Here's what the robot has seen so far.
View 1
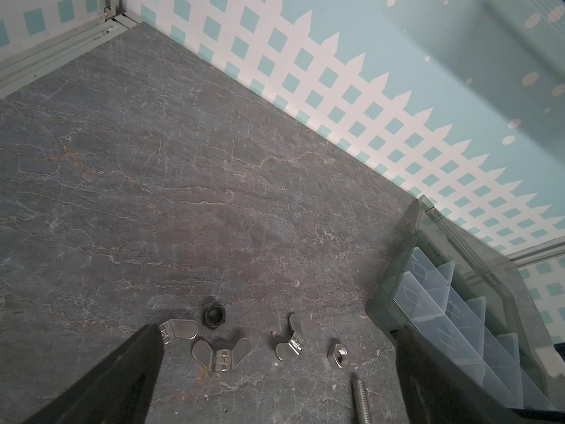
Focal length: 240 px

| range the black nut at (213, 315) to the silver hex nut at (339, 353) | 6.2 in |
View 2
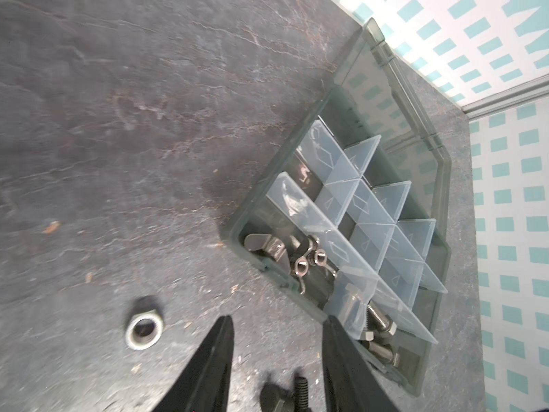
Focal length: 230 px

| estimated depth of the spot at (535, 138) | 19.5 in |
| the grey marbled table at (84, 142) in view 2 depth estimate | 6.6 in |
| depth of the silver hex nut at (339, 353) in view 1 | 11.5 in |
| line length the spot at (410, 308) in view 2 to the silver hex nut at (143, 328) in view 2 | 10.7 in |
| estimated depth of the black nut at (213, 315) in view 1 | 9.7 in |
